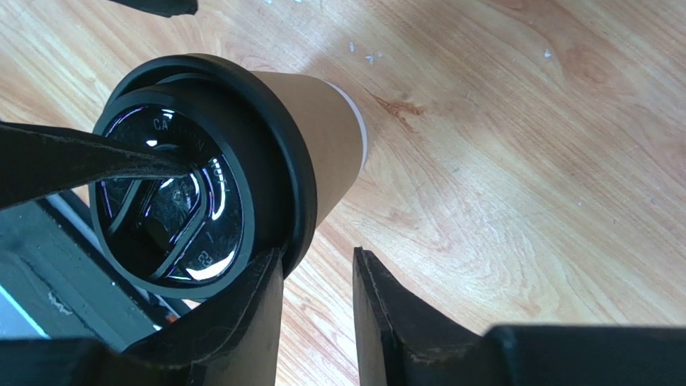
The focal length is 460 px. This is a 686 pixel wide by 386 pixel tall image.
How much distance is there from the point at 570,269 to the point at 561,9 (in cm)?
10.8

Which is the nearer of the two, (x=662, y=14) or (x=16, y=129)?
(x=16, y=129)

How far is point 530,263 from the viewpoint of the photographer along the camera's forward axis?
211mm

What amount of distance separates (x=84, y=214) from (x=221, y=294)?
28.5cm

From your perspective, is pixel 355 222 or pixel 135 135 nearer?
pixel 135 135

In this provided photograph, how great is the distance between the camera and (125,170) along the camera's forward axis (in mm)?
109

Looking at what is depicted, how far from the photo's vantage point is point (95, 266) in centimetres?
34.1

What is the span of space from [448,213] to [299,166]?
104 millimetres

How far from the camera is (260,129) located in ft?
0.452

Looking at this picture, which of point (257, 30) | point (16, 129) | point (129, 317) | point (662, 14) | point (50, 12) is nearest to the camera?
point (16, 129)

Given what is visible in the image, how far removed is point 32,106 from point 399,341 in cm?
34.8

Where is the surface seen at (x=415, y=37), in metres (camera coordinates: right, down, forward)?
(0.031, -0.068, 0.202)

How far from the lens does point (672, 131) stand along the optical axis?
176 mm

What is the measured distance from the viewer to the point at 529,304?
0.217 metres

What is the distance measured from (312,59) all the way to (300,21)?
0.018 metres

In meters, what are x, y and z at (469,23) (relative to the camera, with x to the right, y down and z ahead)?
(0.052, -0.070, 0.192)

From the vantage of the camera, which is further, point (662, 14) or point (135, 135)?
point (662, 14)

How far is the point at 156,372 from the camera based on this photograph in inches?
1.66

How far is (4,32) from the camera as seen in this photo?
12.03 inches

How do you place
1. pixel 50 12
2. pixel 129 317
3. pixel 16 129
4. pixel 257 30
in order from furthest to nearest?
pixel 129 317
pixel 50 12
pixel 257 30
pixel 16 129

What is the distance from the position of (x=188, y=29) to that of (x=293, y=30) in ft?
0.213

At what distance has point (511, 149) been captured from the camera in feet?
0.656

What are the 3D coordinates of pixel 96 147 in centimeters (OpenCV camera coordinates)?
(-5.4, -1.0, 9.8)
